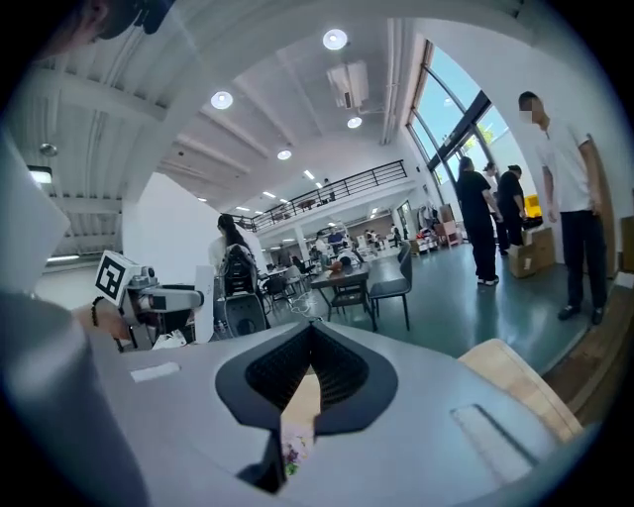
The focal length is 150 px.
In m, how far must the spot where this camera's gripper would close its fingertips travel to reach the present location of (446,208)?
5.166

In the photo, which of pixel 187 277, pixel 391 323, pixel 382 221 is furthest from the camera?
pixel 382 221

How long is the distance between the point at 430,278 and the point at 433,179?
3.600 m

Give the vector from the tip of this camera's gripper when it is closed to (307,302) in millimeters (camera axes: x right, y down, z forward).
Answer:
(-158, 995, 2830)

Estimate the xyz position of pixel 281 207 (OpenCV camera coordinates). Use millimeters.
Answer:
(-1620, -2063, 6942)

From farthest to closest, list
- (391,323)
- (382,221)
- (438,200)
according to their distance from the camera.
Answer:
(382,221) → (438,200) → (391,323)

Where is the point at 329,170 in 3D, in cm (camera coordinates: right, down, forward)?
(58.3, -342.5, 599.7)

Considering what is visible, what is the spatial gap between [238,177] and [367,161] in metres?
6.258

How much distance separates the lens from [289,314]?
2.503 meters

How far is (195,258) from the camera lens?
2720 mm

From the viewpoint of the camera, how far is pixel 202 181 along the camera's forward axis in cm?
603.9

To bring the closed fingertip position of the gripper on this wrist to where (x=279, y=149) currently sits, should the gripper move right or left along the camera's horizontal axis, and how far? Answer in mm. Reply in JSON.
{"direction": "left", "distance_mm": 1601}

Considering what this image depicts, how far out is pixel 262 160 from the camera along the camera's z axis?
252.44 inches

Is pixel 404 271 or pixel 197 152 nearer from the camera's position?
pixel 404 271

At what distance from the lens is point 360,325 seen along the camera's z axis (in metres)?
1.567

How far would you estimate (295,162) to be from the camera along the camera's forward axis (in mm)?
6136

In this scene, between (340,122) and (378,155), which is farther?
(378,155)

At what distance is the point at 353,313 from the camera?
1907 mm

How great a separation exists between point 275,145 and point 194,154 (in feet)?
11.162

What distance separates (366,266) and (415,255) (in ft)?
10.606

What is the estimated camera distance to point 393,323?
1387 millimetres

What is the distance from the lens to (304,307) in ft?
8.777

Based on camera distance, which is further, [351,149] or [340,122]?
[351,149]

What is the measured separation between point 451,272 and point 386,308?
140.2cm

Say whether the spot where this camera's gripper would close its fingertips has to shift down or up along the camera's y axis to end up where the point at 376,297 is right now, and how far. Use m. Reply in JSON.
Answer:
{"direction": "down", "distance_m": 0.374}

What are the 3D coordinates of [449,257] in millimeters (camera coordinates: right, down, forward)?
(2900, 161, 2640)

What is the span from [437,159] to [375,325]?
463.5cm
